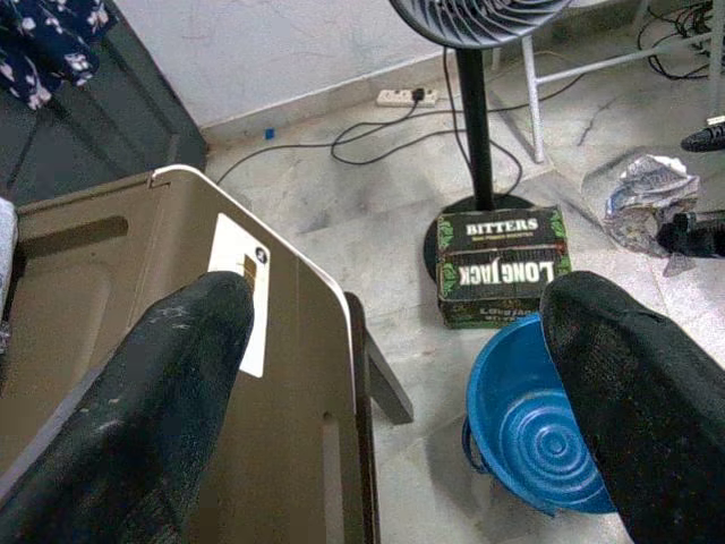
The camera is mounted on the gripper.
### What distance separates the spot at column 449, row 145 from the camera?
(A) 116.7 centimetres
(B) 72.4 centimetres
(A)

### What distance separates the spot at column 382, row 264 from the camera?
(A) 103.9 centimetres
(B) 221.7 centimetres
(A)

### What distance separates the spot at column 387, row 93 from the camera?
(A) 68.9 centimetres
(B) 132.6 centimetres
(B)

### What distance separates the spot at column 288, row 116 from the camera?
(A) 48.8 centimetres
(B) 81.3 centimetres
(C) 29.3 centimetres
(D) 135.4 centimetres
(D)

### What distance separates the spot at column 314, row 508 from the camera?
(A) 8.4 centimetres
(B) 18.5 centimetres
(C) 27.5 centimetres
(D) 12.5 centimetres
(C)

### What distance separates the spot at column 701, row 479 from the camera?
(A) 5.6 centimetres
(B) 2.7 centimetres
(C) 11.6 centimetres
(A)

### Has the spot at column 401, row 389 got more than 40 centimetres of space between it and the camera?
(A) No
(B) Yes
(B)

